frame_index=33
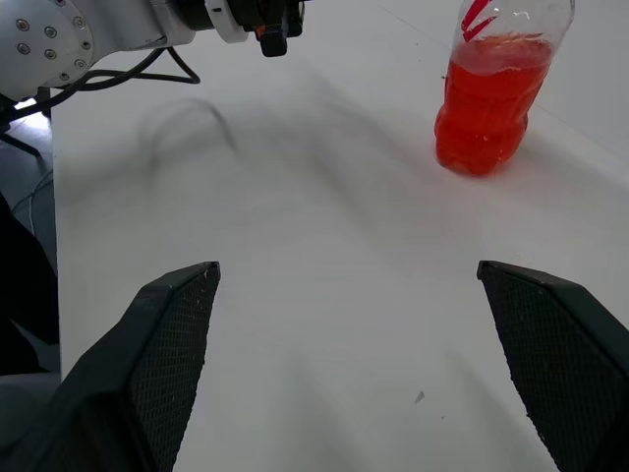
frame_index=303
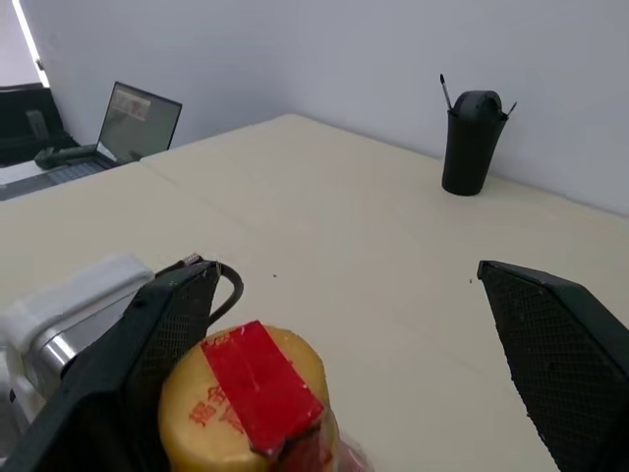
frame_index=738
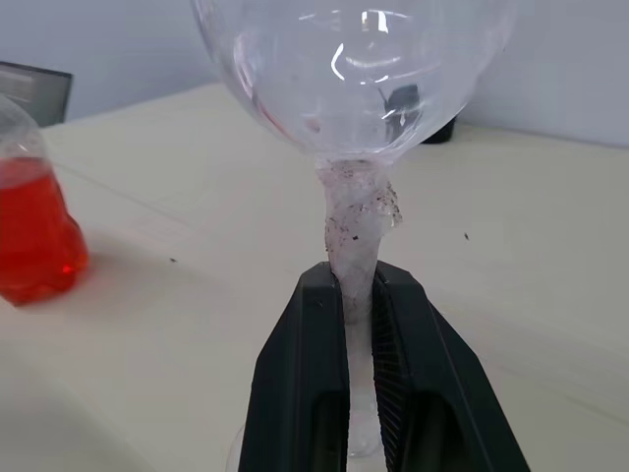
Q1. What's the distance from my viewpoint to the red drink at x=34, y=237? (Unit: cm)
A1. 23.0

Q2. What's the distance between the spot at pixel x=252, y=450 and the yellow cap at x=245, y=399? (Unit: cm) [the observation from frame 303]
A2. 0.8

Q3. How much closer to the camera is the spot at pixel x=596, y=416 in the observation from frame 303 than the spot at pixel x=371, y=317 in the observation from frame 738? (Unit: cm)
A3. 2.3

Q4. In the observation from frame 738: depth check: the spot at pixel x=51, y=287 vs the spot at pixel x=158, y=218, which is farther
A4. spot at pixel x=158, y=218

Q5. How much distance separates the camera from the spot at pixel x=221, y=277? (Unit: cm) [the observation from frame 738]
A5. 27.2

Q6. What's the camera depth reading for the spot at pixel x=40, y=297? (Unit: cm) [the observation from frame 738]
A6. 25.7

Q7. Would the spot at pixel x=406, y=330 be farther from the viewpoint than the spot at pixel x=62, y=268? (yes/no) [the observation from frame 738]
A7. No

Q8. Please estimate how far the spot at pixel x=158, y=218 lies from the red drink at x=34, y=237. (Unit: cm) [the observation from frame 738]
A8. 11.8

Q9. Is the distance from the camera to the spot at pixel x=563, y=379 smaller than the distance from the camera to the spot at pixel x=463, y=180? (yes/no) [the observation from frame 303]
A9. Yes

